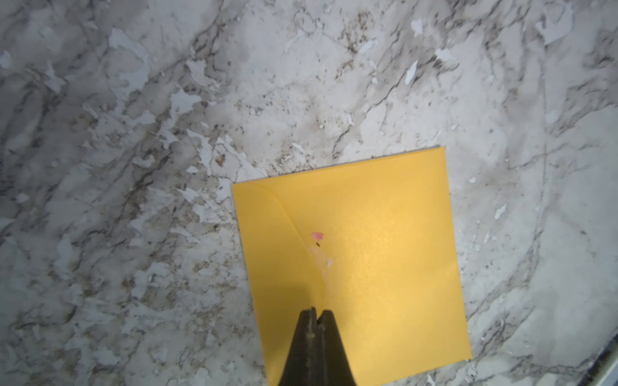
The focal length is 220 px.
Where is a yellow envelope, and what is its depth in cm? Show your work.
Position in the image: (384, 241)
Edges: (252, 294), (456, 258)
Span in pixels = sqrt((456 - 252)^2 + (294 - 258)^2) = 207 px
True span: about 11.0 cm
Depth = focal length * true span / span in pixels = 220 * 11.0 / 207 = 11.7 cm
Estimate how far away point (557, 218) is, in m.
0.125
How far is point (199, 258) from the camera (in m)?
0.104
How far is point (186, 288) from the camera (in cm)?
10.4
